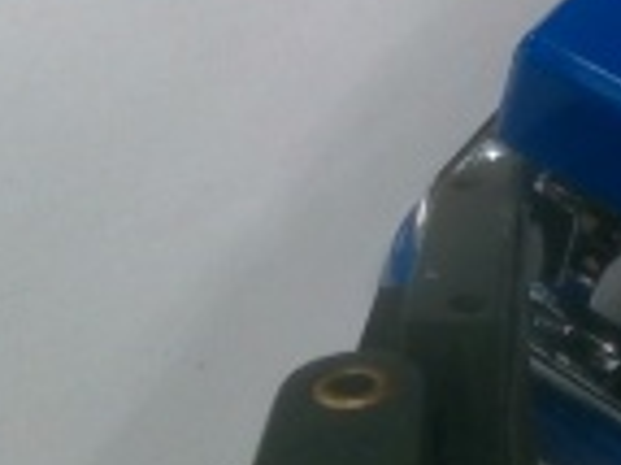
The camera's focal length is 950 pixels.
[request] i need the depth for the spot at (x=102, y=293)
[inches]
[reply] 5.5 in
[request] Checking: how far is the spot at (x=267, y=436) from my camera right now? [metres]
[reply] 0.068 m
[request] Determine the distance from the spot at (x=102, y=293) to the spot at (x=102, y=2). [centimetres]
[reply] 5.7 cm
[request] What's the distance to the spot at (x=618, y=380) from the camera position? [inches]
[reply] 4.2 in
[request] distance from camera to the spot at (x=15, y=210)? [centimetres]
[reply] 14.9 cm
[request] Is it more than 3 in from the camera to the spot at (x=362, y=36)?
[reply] yep
